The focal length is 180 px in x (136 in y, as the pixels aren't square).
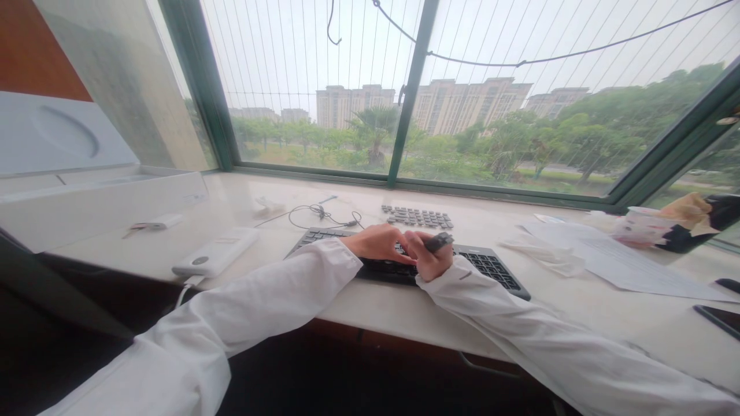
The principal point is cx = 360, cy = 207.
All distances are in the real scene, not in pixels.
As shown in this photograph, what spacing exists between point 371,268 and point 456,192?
0.745 m

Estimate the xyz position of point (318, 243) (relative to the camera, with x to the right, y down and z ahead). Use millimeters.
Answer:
(-69, 79, 294)

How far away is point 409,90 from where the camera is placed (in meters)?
0.638

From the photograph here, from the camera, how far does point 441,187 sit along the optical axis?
876 millimetres

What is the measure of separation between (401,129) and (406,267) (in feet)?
2.242

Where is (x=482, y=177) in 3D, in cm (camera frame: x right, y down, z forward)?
(369.6, -118.3, 539.6)

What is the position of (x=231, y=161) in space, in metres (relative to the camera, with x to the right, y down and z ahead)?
(-0.750, -0.348, 1.038)

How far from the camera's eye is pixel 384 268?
325mm

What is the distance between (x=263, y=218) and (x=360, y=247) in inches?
13.18

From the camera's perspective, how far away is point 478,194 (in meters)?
0.840

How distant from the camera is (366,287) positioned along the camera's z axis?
291mm

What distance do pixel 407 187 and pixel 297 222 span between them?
0.571m

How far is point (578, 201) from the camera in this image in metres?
0.783

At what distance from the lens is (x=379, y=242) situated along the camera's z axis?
0.308m

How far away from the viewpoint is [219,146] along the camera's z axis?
3.165ft

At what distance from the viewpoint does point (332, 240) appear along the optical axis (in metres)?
0.310

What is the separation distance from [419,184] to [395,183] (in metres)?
0.119
